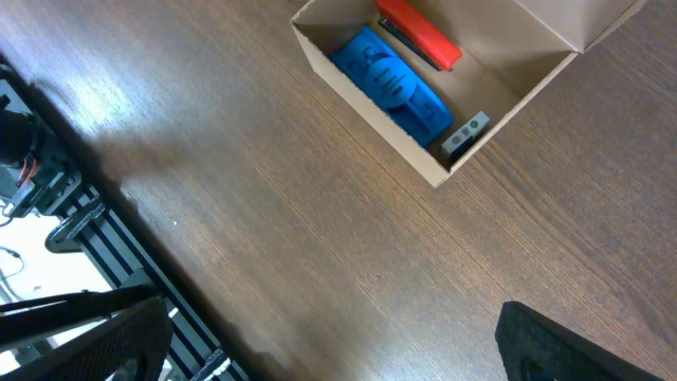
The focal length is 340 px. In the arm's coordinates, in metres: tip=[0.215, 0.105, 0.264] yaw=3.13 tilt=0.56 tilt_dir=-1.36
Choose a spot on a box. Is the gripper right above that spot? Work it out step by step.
Box: at (520, 37)
Going straight down, the gripper lands at: (370, 251)
Offset right in the picture ≈ 0.132 m
Offset up in the picture ≈ 0.189 m
Picture right, in the arm's axes = (cos(yaw), sin(yaw)) = (cos(3.13), sin(3.13)) = (-1.000, 0.012)
Picture up, in the arm's axes = (-sin(yaw), cos(yaw)) = (-0.012, -1.000)
Move = offset right × picture right + offset up × picture up = 0.132 × (-1.000, 0.012) + 0.189 × (-0.012, -1.000) = (-0.134, -0.187) m
New position = tip + move = (0.215, 0.105) + (-0.134, -0.187) = (0.081, -0.082) m
Length of the move = √((-0.134)² + (-0.187)²) = 0.230 m
Lined up (within 0.02 m)? 0.230 ≥ 0.02, so no
